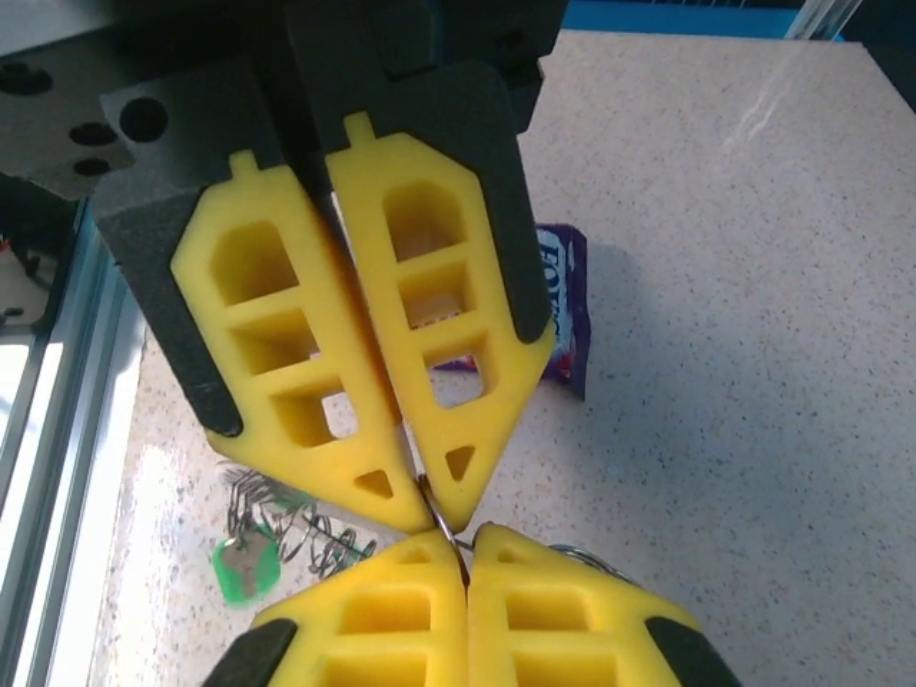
Were the green tag at x=246, y=561 and the purple foil packet at x=564, y=246 swapped, would the camera then see the purple foil packet at x=564, y=246 to the right or left of the green tag at x=246, y=561?
=> left
If the image centre were the origin and the x-axis pointed right, would the green tag at x=246, y=561's x value be positive or negative?
=> negative
